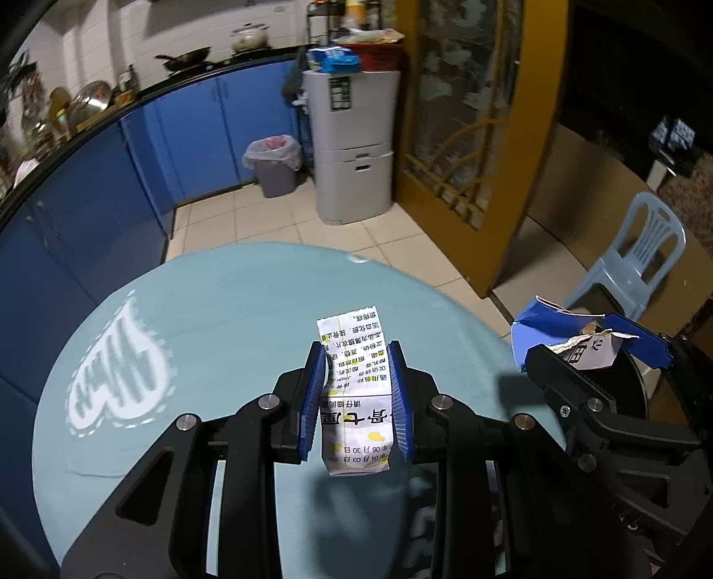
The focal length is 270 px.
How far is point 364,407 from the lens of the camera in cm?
10.6

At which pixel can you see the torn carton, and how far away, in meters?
(575, 339), 0.108 meters

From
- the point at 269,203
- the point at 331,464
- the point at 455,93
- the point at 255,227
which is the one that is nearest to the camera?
the point at 331,464

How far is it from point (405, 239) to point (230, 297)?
3.410 feet

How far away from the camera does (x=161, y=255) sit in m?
1.11

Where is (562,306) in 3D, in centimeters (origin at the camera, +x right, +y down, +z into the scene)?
(83.6, 8.0, 87.6)

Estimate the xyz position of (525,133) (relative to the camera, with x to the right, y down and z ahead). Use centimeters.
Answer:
(44.6, -40.3, 53.4)

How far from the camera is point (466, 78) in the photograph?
633mm

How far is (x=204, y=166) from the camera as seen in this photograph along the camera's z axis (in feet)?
4.38

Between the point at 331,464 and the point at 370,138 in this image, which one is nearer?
the point at 331,464

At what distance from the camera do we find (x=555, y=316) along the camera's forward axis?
4.78 inches

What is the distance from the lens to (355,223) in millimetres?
1283

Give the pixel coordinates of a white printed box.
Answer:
[354, 401]

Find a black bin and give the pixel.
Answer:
(633, 388)

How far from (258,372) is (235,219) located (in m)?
1.34

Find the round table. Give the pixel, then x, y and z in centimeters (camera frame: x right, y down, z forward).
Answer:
(201,312), at (-14.5, 2.4, 22.7)

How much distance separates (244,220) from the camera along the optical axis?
132.8cm

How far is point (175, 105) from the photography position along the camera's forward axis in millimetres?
985

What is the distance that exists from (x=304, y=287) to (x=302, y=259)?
37mm

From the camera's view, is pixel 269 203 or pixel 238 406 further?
pixel 269 203

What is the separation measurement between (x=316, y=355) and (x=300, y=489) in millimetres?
109
